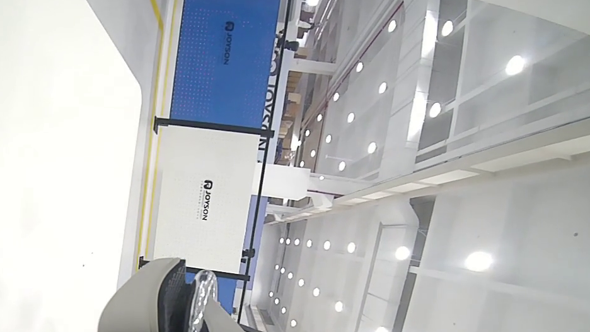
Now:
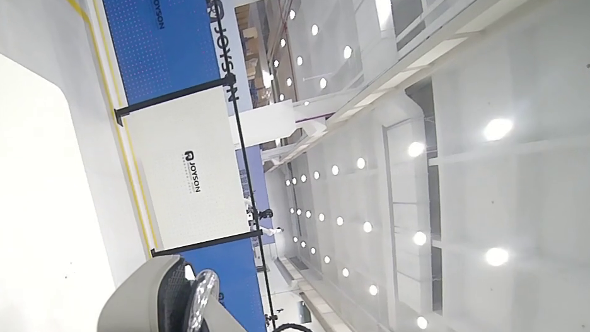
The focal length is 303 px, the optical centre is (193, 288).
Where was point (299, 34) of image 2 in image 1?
[335, 115]
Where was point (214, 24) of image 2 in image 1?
[270, 79]
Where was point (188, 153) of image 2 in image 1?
[208, 182]
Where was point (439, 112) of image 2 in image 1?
[433, 229]
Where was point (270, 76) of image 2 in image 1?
[298, 142]
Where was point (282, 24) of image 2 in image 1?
[324, 102]
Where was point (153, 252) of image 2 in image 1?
[141, 260]
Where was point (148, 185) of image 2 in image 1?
[159, 196]
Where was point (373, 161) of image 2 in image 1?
[362, 250]
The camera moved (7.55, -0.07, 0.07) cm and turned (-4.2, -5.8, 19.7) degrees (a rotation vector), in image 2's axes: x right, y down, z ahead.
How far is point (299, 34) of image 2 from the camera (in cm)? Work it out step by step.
Match in image 1: (335, 115)
Lens distortion: too large to triangulate
Depth ≈ 604.6 cm
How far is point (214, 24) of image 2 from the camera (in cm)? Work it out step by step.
Match in image 1: (270, 79)
Lens distortion: too large to triangulate
Depth ≈ 248.8 cm
